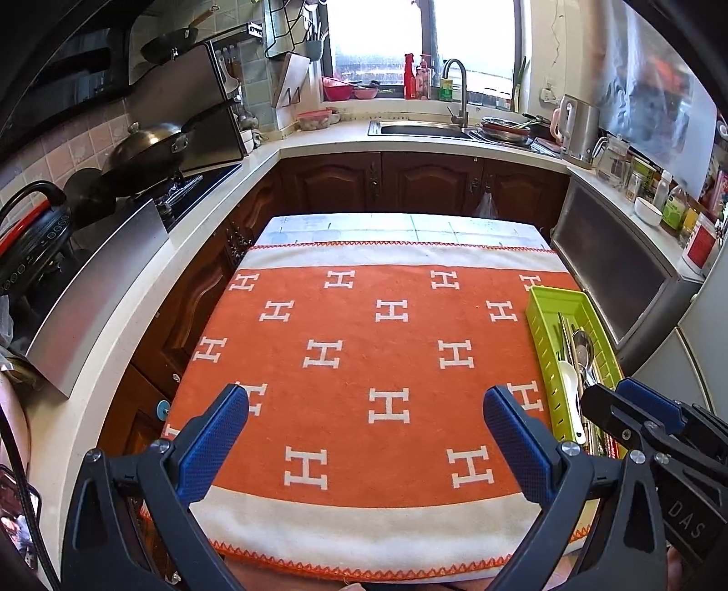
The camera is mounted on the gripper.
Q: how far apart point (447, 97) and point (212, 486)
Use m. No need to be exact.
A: 1.63
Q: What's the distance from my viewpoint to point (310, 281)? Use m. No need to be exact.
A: 0.46
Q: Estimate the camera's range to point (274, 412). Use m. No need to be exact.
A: 0.30
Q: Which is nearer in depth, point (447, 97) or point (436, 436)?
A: point (436, 436)
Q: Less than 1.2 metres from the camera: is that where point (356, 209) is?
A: yes
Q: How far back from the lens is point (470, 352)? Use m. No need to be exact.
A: 0.35
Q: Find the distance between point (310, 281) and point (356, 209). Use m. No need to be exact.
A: 0.60
